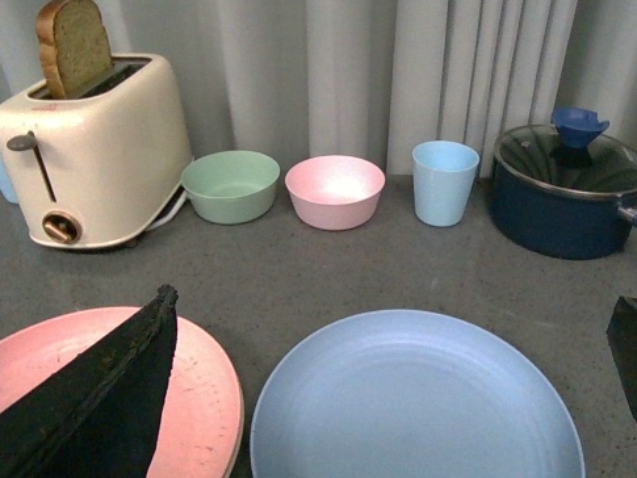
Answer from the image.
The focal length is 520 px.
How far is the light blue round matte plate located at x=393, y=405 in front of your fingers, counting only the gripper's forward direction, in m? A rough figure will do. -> 0.19 m more.
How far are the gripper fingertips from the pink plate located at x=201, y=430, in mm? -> It measures 331 mm.
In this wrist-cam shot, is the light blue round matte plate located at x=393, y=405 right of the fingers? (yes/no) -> yes
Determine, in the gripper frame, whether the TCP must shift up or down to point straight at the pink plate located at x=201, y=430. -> For pointing at the pink plate located at x=201, y=430, the required vertical shift in the tool frame is down.
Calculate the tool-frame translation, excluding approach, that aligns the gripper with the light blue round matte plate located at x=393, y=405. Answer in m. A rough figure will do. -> You'd move 0.03 m to the right and 0.27 m down.
